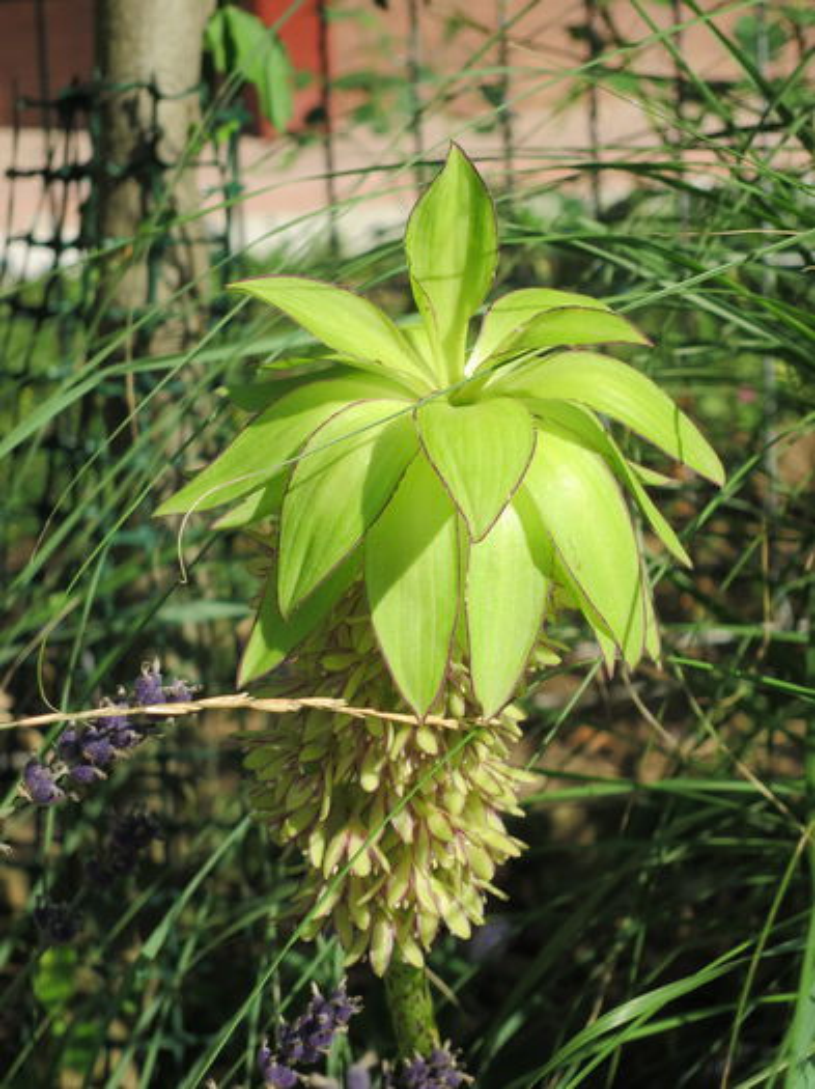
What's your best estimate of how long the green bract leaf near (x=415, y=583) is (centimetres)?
6.1 centimeters.
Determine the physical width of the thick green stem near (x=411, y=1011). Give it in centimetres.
1.2 centimeters.
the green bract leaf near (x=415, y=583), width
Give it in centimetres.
2.2 centimeters.
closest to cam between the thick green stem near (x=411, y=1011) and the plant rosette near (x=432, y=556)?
The plant rosette.
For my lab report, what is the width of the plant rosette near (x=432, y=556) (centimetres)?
12.4 centimeters.
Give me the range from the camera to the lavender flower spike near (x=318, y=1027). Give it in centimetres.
61.3 centimeters.
